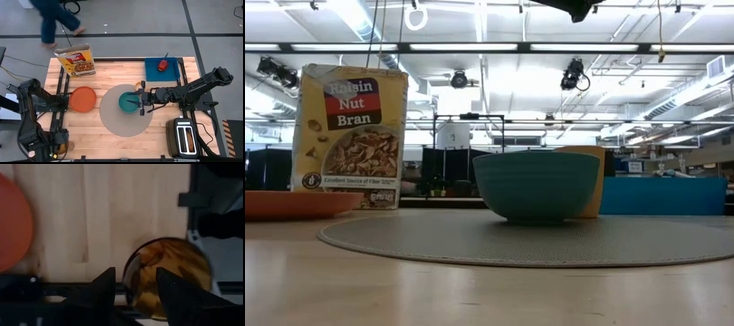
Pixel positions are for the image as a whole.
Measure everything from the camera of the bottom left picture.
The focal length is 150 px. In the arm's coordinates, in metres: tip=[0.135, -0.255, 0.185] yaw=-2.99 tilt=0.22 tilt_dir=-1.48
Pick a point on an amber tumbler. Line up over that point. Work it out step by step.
Amber tumbler: pixel (187, 262)
Going straight down, the gripper lands at: (128, 245)
Error right in the image ≈ 0.104 m
Error up in the image ≈ -0.026 m
Image right, in the arm's axes = (cos(yaw), sin(yaw)) = (cos(-2.99), sin(-2.99)) = (-0.989, -0.151)
Image up, in the arm's axes = (-sin(yaw), cos(yaw)) = (0.151, -0.989)
Move = error right * image right + error up * image up = 0.104 * (-0.989, -0.151) + (-0.026) * (0.151, -0.989) = (-0.107, 0.010) m
New position = tip + move = (0.135, -0.255) + (-0.107, 0.010) = (0.028, -0.245) m
Length of the move = sqrt((-0.107)^2 + 0.010^2) = 0.107 m
Lined up before moving (within 0.02 m)? 0.107 >= 0.02, so no
